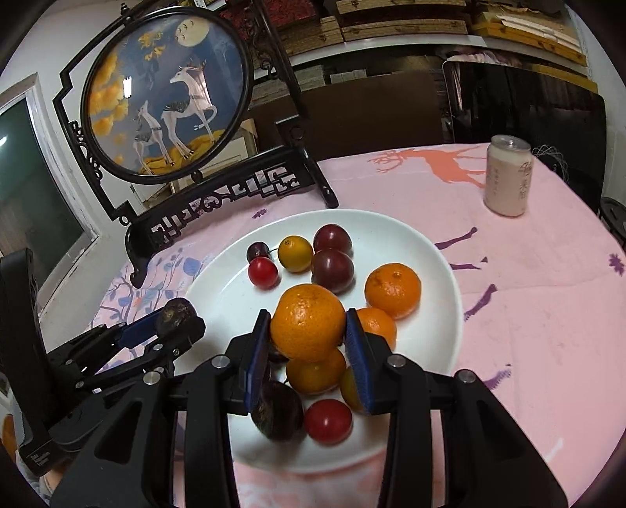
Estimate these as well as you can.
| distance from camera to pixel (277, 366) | 6.9 inches |
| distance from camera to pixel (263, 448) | 4.7 inches |
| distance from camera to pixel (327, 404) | 4.8 inches |
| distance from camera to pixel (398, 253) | 8.5 inches |
